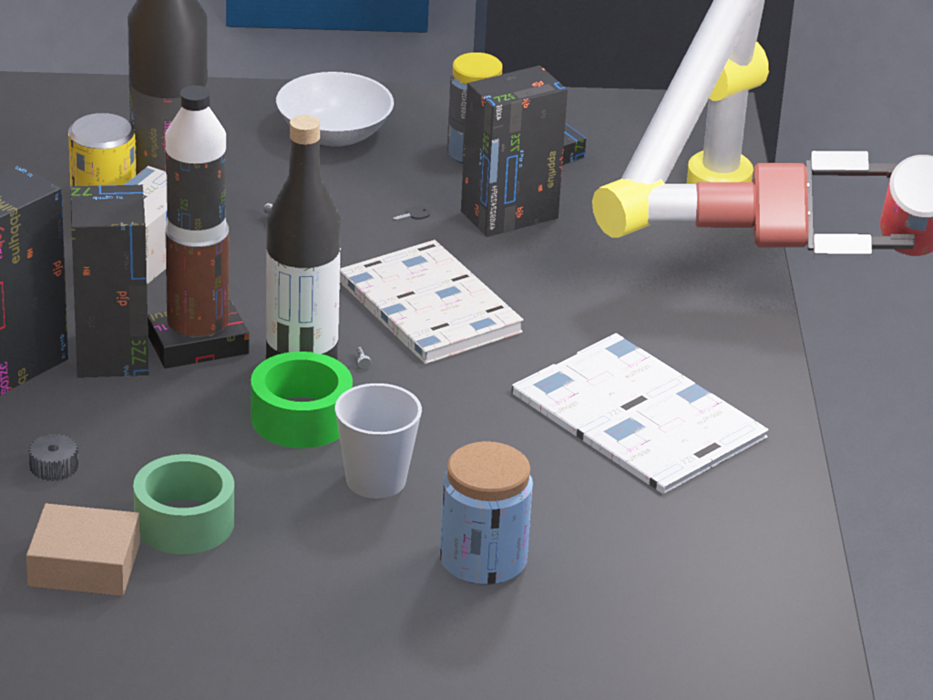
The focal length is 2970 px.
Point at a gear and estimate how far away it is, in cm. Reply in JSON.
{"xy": [53, 457], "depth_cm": 297.4}
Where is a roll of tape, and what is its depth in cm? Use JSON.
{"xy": [188, 521], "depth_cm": 287.1}
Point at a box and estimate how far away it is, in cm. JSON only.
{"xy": [197, 348], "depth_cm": 314.8}
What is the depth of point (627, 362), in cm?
317.8
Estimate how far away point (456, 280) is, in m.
3.283
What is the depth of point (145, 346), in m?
3.115
